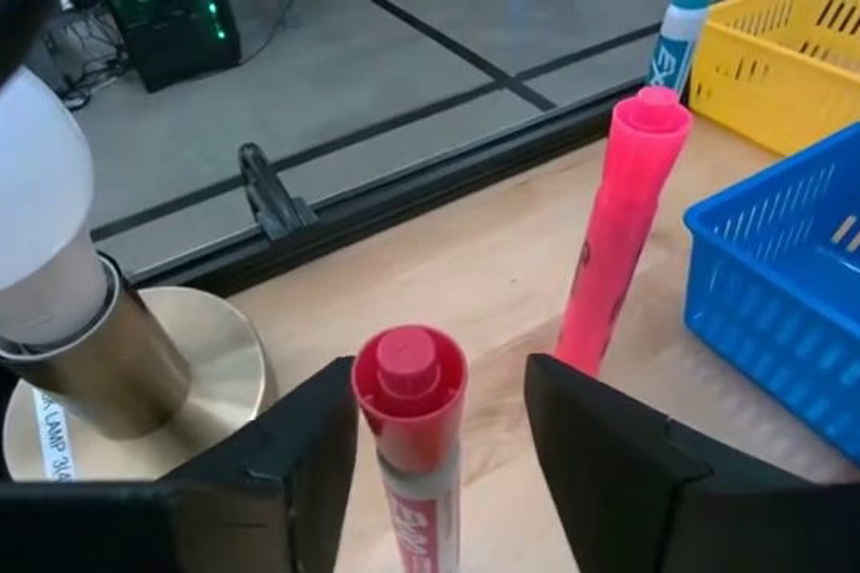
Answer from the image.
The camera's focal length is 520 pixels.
The along-axis distance from the fingertips to the black rail located at (384, 204) works out to 17.4 cm.
Measured left/right from the fingertips, the red-capped marker located at (405, 420) sits 0.9 cm to the left.
Of the two candidates, the white bulb located at (32, 287) and the pink marker located at (612, 239), the one nearest the TCP is the pink marker.
The lateral correction needed for the black rail located at (384, 204) is to the left.
